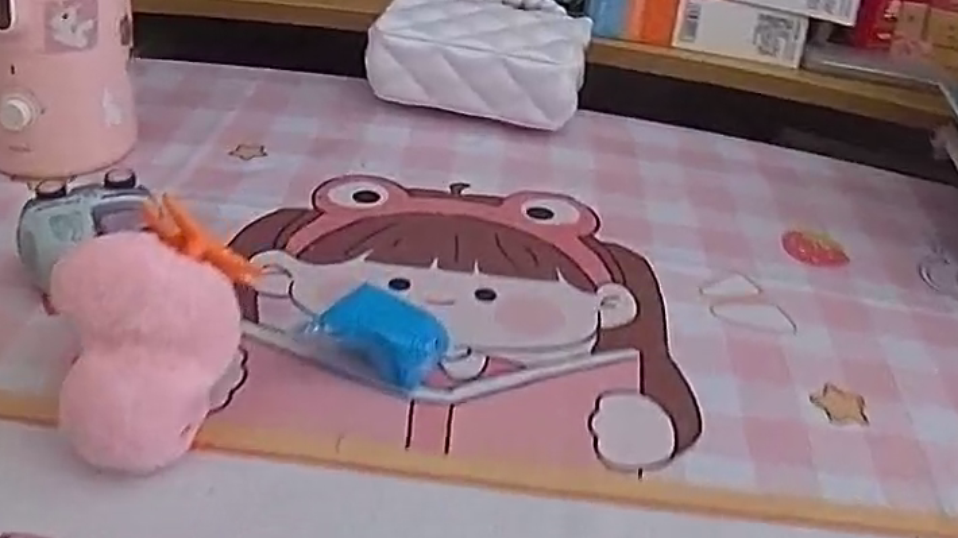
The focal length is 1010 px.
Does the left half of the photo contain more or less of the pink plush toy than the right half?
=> More.
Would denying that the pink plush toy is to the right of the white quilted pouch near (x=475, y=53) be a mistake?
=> No.
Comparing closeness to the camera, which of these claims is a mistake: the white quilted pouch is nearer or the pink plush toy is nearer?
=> The white quilted pouch is nearer.
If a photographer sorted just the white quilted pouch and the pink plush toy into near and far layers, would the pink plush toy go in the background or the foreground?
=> The foreground.
